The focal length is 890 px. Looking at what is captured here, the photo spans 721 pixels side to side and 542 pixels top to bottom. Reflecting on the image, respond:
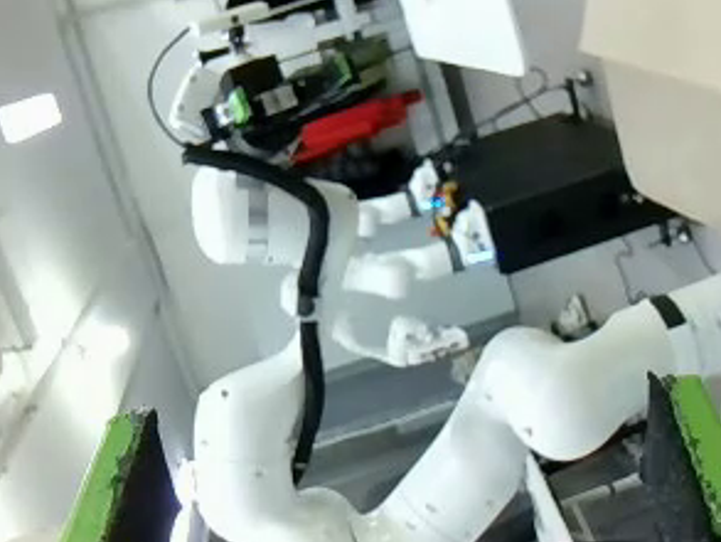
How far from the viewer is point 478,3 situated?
1773 millimetres

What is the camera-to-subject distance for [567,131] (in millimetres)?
3262

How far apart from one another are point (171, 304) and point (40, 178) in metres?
1.922

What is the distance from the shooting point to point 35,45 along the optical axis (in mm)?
4687

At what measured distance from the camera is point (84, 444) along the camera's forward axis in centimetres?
380.0

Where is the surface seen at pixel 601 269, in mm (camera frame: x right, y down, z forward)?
(1122, 2, 4093)

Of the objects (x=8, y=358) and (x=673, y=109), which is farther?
(x=8, y=358)

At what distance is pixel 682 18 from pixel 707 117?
0.338m

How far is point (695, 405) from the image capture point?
5.06 inches

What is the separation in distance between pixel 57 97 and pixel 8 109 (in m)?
0.843

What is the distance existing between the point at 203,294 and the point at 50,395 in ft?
8.115

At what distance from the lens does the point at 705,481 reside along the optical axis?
0.111m

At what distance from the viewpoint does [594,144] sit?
305.8 centimetres

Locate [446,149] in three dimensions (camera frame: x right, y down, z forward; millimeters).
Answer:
(339, -477, 3507)

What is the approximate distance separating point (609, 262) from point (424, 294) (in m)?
1.332

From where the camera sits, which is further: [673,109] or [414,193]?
[414,193]

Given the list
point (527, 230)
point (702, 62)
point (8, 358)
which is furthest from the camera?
point (8, 358)

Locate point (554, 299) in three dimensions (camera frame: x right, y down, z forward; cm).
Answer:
(106.5, 16.2, 486.4)

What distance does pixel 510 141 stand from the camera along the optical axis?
10.996ft

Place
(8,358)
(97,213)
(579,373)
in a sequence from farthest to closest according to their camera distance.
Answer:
(97,213) → (8,358) → (579,373)

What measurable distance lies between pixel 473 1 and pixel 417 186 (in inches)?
69.47

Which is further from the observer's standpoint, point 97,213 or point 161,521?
point 97,213

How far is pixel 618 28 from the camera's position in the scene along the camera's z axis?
2.008ft
